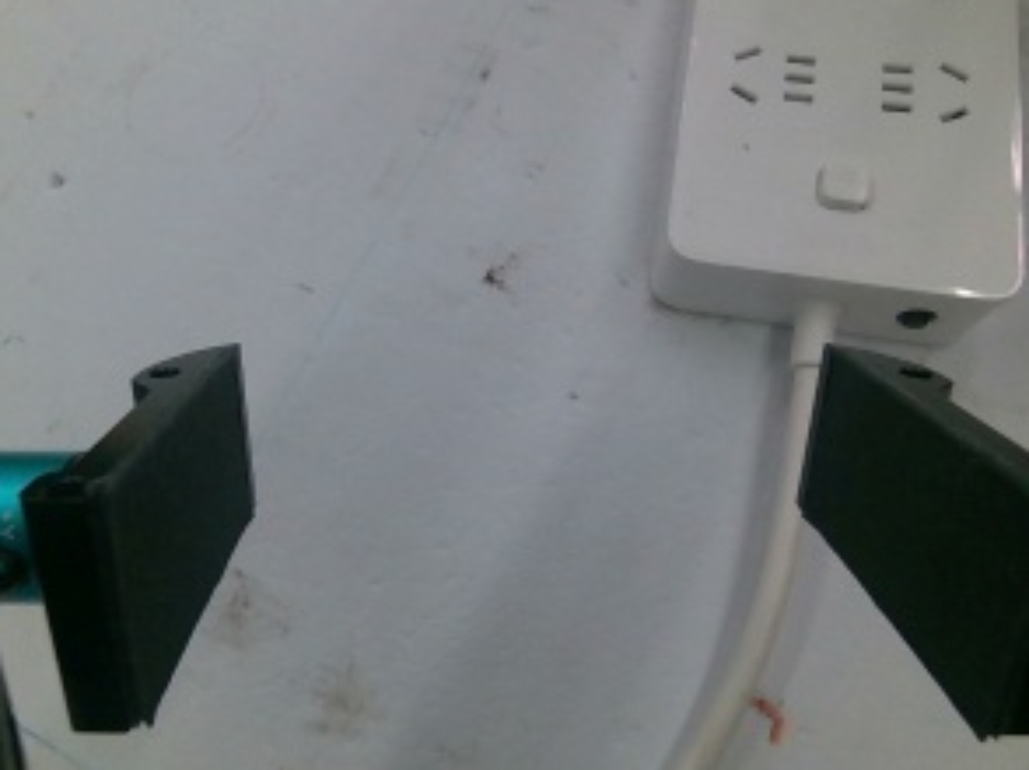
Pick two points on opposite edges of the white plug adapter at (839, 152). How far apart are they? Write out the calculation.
Real size ~ 8.7 cm
Endpoints: (677, 152), (1020, 152)
Size in the image = 1020 - 677 = 343 px
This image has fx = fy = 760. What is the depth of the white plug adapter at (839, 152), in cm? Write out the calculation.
Distance = focal length * real size / size in the image = 760 * 8.7 / 343 = 19.3 cm
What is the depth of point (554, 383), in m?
0.22
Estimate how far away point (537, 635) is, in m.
0.20
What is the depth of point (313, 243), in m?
0.24
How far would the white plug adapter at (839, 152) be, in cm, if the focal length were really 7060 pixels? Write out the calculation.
Distance = focal length * real size / size in the image = 7060 * 8.7 / 343 = 179.1 cm
